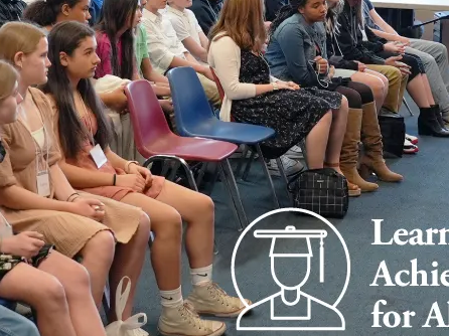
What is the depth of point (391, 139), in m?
6.742
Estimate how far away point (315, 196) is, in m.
5.449
